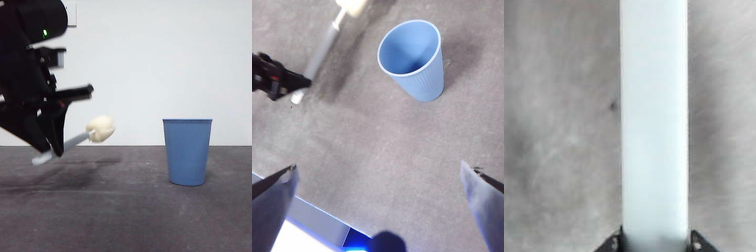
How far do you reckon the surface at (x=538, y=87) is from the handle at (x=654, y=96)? approximately 84 mm
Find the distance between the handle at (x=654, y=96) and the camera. approximately 116 mm
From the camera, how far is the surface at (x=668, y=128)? approximately 116 mm
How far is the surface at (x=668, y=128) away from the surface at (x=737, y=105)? approximately 86 mm
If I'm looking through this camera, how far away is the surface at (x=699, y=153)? approximately 188 mm
